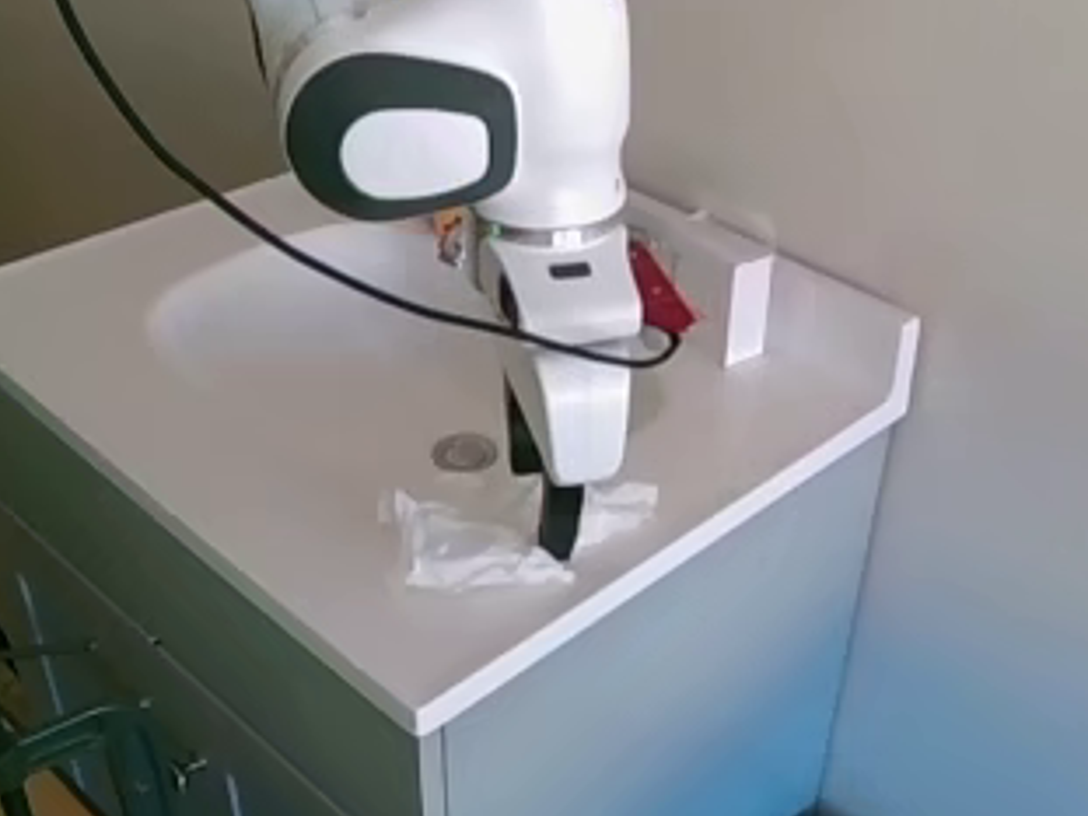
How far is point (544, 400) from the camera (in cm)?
69.7
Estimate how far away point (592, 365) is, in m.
0.70
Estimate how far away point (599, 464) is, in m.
0.72
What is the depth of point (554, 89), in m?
0.66
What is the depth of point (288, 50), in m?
0.68
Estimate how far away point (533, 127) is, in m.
0.67
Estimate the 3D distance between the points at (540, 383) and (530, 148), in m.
0.12
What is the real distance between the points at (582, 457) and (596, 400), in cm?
3.2
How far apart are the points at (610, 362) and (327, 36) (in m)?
0.21
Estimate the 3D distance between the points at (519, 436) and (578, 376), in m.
0.18
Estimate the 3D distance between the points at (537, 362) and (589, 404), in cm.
3.5
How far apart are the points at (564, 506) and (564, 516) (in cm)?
0.9
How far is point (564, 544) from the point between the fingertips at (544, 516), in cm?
5.1
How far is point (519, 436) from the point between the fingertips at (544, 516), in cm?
5.4
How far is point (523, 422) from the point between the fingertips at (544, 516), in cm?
6.1
